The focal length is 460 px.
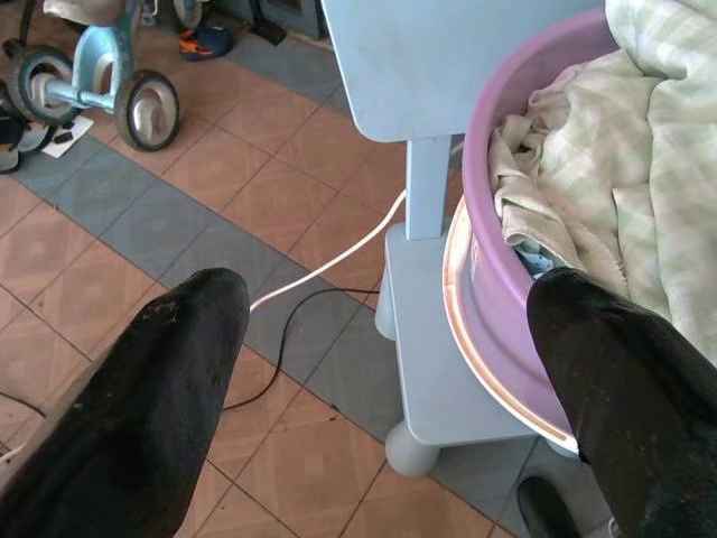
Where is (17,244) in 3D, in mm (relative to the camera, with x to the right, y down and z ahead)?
(-753, -51, 982)

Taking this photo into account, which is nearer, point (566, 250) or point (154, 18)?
point (566, 250)

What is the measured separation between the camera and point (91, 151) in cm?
106.7

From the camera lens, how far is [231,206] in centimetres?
98.7

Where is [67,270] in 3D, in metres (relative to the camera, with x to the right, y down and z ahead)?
(-0.623, 0.005, 0.952)

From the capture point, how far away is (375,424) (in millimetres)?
799

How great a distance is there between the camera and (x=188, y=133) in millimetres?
1069

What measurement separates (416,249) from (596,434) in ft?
1.691

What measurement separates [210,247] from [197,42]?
572 mm

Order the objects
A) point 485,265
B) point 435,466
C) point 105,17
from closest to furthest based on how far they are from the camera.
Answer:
point 485,265
point 435,466
point 105,17

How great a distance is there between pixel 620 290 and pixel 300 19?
1.125 m

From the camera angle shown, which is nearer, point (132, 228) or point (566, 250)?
point (566, 250)

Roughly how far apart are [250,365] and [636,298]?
0.741 m

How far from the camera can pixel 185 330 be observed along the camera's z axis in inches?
2.77

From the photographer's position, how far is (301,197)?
38.76 inches

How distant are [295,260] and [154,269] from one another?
29.8 cm

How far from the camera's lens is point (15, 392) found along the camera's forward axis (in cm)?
85.7

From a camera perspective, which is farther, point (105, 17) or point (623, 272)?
point (105, 17)

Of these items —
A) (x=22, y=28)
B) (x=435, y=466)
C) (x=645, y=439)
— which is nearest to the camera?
(x=645, y=439)

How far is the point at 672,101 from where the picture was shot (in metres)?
0.260

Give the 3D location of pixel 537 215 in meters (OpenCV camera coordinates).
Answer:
(0.092, -0.028, 0.238)

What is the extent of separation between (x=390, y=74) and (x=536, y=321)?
1.086ft

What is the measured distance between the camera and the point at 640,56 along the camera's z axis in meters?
0.300
